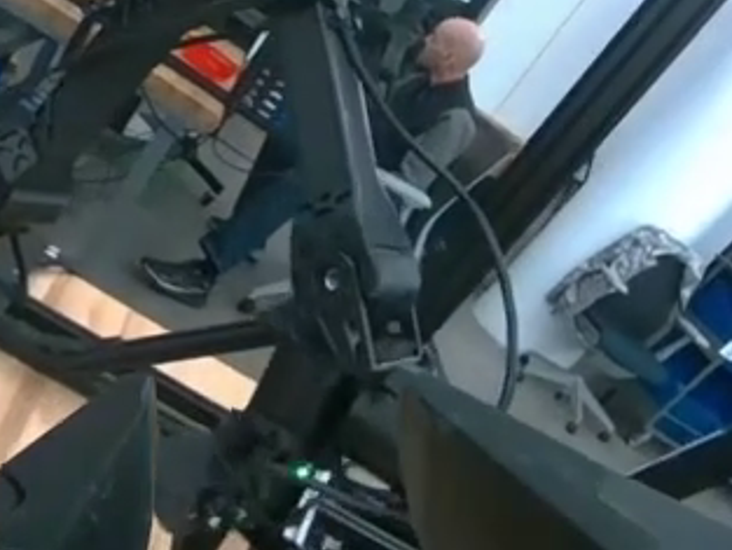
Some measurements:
- camera-to-point at column 169, row 478 distance: 41 cm
- the point at column 78, row 462 range from camera: 7 cm
- line length the point at column 169, row 478 to the point at column 78, row 462: 36 cm
